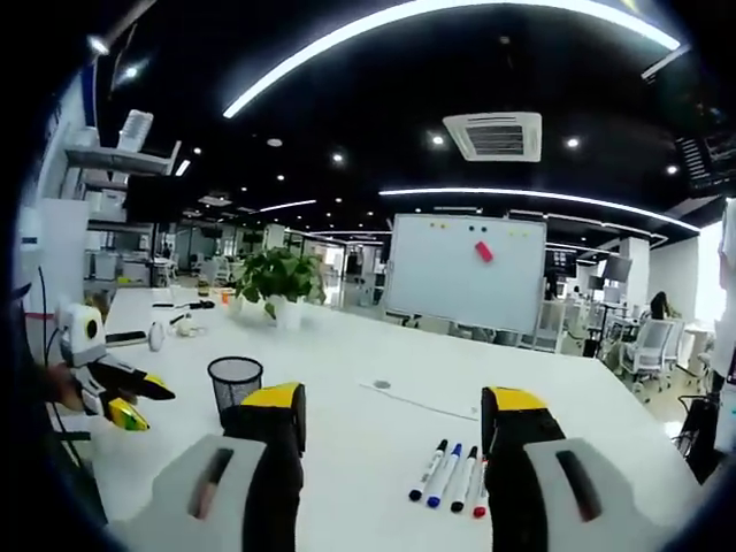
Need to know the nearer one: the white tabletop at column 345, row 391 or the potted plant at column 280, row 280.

white tabletop

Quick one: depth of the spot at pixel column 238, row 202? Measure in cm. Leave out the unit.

473.7

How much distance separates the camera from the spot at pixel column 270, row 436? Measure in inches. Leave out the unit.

2.4

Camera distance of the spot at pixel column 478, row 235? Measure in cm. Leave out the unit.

125.5

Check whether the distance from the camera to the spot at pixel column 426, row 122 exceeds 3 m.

No

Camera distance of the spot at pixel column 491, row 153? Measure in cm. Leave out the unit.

235.0

